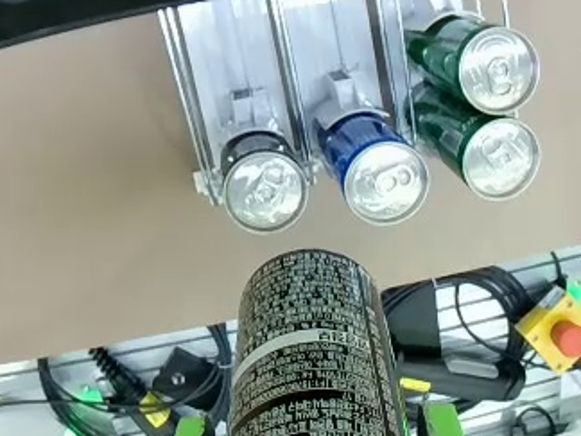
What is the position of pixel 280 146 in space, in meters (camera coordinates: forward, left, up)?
(0.399, 0.006, 0.045)

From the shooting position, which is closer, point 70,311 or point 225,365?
point 70,311

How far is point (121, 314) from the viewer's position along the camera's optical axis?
556mm

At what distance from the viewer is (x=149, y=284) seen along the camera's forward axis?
1.800ft

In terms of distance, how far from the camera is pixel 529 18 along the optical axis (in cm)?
49.3

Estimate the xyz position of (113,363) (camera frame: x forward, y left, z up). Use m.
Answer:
(0.733, 0.210, -0.169)

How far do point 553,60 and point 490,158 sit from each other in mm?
185

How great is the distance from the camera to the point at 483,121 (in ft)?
1.247

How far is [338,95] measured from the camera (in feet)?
1.502

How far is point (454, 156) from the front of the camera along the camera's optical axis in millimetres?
398

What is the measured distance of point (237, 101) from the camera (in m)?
0.485

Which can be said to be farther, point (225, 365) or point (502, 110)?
point (225, 365)

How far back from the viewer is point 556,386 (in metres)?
0.802

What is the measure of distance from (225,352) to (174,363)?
6.9 centimetres

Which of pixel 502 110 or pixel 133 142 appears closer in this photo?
pixel 502 110

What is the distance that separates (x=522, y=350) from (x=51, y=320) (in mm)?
561

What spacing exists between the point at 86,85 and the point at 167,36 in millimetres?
73
